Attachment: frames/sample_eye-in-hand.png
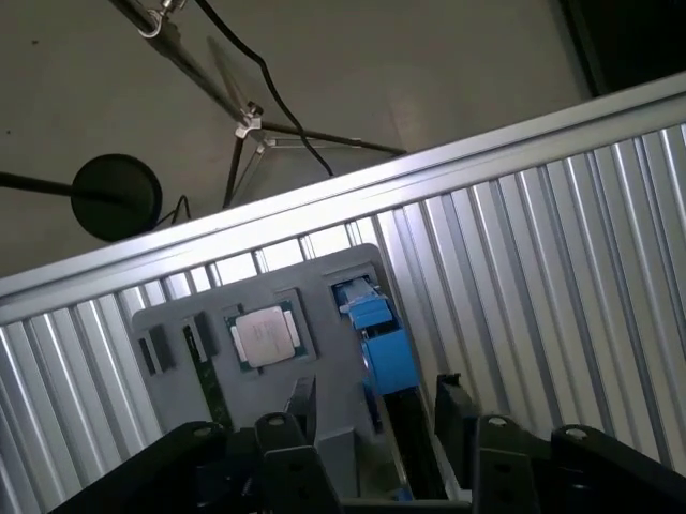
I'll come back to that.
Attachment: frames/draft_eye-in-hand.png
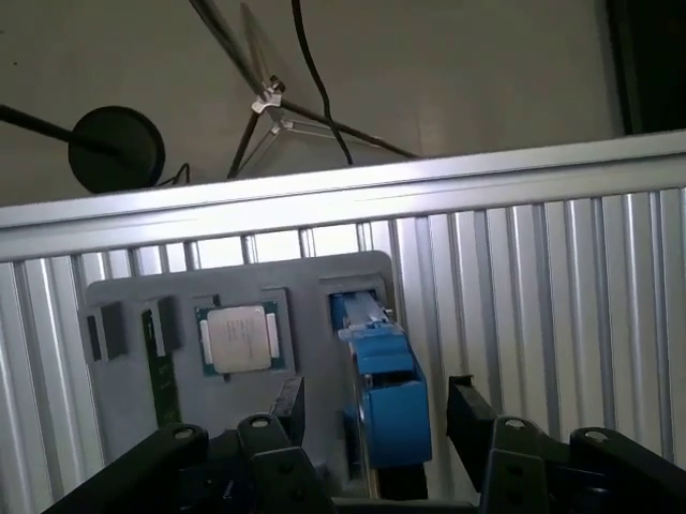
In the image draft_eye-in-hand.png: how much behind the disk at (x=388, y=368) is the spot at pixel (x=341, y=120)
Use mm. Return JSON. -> {"answer_mm": 988}
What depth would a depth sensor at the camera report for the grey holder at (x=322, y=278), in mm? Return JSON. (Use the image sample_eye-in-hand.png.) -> {"answer_mm": 339}
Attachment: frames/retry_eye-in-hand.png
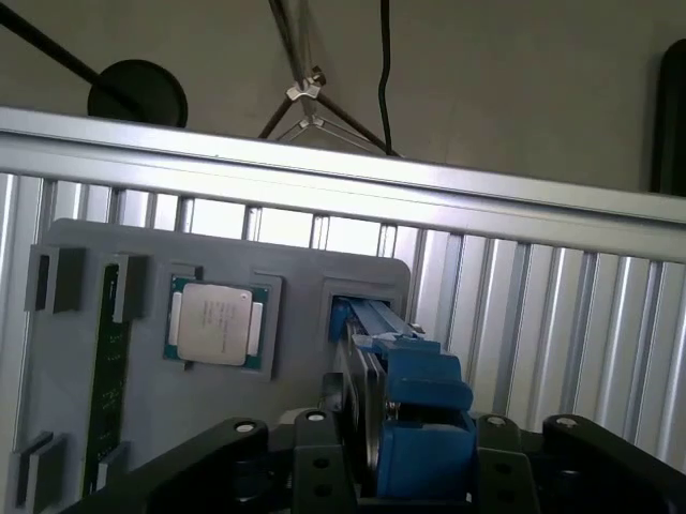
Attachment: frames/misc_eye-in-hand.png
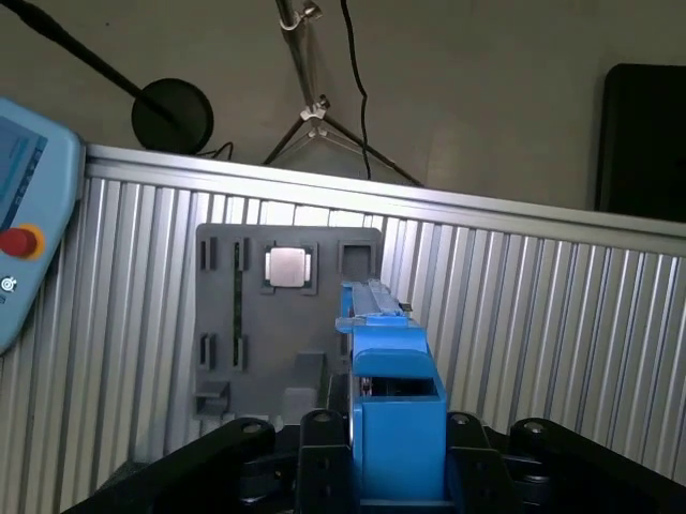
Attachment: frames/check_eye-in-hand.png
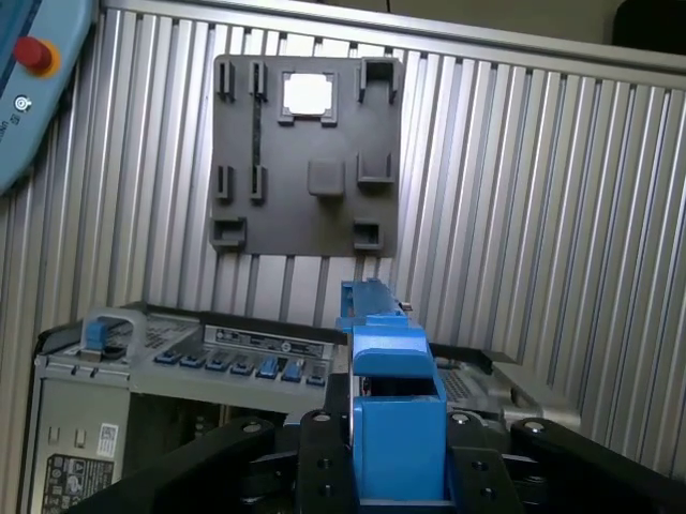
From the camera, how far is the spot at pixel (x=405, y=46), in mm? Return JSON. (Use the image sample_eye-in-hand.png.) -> {"answer_mm": 1174}
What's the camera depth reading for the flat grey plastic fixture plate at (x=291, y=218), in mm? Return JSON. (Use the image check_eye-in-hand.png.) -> {"answer_mm": 476}
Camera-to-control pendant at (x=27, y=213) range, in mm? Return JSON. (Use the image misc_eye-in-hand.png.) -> {"answer_mm": 440}
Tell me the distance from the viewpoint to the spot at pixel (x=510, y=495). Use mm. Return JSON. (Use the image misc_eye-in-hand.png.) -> {"answer_mm": 82}
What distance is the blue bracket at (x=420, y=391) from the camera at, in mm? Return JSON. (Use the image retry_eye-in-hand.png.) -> {"answer_mm": 98}
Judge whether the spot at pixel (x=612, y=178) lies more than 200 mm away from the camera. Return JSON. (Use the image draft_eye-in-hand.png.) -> {"answer": true}
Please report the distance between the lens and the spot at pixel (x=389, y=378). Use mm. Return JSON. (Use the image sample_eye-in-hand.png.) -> {"answer_mm": 188}
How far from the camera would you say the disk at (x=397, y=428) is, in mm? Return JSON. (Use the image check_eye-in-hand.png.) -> {"answer_mm": 103}
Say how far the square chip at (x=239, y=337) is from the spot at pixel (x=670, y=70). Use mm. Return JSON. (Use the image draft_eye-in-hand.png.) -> {"answer_mm": 1217}
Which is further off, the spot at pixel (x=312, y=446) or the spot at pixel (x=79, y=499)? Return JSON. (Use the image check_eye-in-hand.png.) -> {"answer": "spot at pixel (x=79, y=499)"}
